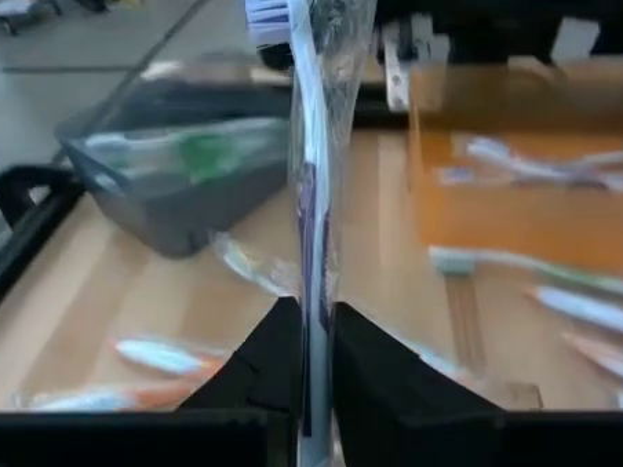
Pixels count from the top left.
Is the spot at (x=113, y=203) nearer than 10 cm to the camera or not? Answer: nope
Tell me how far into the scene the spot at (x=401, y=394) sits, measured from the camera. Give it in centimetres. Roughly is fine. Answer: 6
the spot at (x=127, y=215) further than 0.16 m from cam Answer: yep
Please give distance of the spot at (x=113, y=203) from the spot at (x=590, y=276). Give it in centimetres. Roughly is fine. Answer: 34
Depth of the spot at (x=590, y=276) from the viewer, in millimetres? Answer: 309
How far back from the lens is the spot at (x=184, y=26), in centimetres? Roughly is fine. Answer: 323
